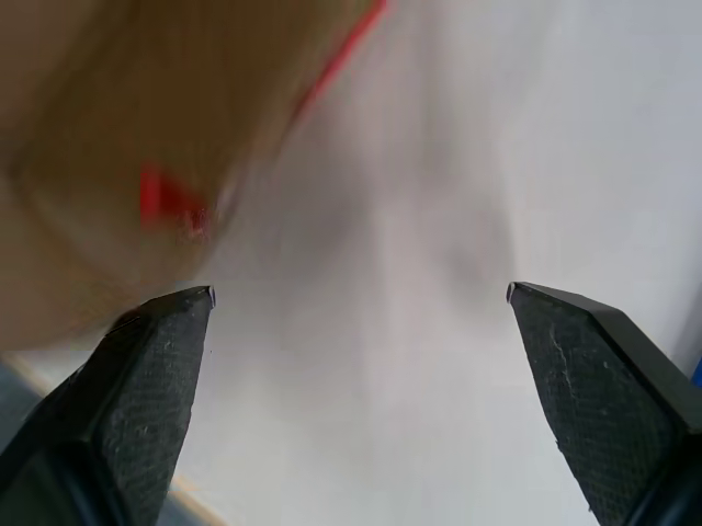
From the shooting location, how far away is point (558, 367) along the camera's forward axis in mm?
80

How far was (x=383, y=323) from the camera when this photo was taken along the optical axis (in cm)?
12.3

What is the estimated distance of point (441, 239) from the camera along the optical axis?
123mm

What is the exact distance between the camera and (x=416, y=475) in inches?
4.63

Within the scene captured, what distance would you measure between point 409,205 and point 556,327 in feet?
0.186

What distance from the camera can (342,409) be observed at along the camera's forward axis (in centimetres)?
12.2

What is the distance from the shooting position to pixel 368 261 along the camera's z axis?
125 millimetres

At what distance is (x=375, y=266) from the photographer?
0.409 feet

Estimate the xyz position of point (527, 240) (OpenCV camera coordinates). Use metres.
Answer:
(0.051, -0.007, 0.120)

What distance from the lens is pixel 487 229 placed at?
122 millimetres

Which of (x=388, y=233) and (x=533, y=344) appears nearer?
(x=533, y=344)

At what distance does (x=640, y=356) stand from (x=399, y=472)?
0.076m

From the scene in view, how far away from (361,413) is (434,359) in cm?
2.6

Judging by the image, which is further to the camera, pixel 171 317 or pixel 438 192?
pixel 438 192

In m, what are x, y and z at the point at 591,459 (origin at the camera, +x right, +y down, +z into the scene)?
(0.041, 0.032, 0.070)

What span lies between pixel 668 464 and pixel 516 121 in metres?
0.095

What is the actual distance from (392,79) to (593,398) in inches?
3.83

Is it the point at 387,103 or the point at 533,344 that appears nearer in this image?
the point at 533,344

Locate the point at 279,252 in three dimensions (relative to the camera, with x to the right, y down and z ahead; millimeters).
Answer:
(-19, -3, 124)

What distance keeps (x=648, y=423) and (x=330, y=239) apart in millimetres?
86

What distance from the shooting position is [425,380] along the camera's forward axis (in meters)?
0.120
